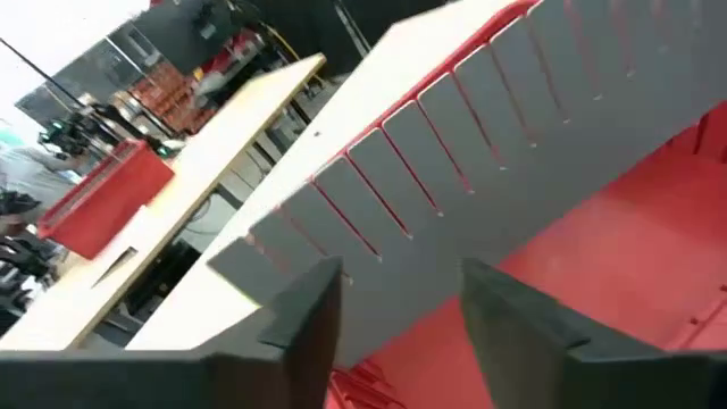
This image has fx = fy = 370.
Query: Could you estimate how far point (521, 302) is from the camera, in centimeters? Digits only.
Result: 7.4
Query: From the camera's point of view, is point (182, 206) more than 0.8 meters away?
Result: yes
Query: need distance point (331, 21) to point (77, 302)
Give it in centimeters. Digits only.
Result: 299.9
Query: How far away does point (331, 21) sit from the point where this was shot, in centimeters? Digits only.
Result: 338.6
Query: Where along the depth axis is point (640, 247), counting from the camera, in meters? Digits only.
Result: 0.434
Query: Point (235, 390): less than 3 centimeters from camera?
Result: no
